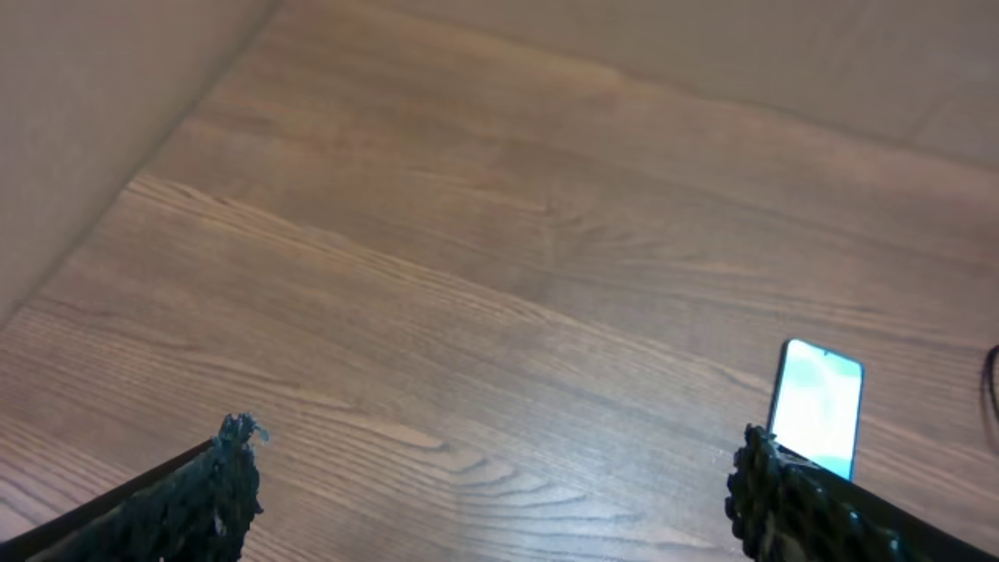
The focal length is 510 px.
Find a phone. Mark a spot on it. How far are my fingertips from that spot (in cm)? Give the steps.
Where the fingertips would meet: pixel (495, 461), depth ≈ 9.5 cm
Phone: pixel (814, 426), depth ≈ 47.7 cm
Ahead = object depth - fingertip depth = 47.7 - 9.5 = 38.2 cm
Right of the fingertips ≈ 29.8 cm
Down from the fingertips ≈ 10.4 cm
Straight-line distance = sqrt(ahead^2 + right^2 + down^2) = sqrt(38.2^2 + 29.8^2 + 10.4^2) = 49.6 cm
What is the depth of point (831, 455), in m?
0.466
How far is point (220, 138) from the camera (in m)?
0.622
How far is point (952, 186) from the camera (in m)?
0.614
